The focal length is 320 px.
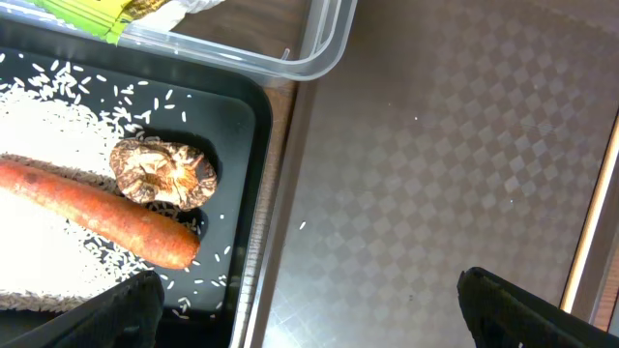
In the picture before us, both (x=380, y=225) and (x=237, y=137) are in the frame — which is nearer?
(x=237, y=137)

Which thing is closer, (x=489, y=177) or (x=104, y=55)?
(x=104, y=55)

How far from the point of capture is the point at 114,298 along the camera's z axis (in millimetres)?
73

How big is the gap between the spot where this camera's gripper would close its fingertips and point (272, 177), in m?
0.137

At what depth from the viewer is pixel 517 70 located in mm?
254

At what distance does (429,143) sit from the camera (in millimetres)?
248

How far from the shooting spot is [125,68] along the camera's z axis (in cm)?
20.2

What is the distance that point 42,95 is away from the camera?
0.197m

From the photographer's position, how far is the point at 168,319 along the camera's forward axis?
8.92 inches

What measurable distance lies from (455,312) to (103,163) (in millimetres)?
299

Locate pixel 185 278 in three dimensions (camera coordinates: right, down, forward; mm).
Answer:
(-92, 75, 226)

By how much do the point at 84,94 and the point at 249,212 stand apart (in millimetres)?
131

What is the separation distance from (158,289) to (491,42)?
0.920ft

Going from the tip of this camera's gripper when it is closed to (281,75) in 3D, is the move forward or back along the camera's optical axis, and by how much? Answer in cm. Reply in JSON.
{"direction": "forward", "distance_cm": 3.5}

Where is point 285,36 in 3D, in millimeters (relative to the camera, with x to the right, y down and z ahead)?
(-19, -98, 221)

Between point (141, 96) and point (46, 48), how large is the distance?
0.059 meters

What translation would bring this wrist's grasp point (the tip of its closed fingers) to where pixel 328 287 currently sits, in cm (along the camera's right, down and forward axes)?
(1.4, 5.5, 15.2)

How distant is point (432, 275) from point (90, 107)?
0.284 m

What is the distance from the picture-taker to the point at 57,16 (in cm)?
11.0

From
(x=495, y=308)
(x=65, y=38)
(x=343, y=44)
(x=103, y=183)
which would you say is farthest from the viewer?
(x=103, y=183)

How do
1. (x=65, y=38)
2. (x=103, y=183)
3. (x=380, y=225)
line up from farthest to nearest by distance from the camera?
(x=380, y=225) → (x=103, y=183) → (x=65, y=38)

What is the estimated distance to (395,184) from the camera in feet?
0.809

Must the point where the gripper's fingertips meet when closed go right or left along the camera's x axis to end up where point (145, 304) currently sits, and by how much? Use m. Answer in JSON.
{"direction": "left", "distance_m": 0.045}

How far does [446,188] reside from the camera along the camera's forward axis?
0.255m

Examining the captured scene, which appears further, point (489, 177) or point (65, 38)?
point (489, 177)

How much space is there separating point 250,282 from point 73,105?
0.169 metres

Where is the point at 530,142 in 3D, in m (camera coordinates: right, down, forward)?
(0.185, -0.027, 0.264)
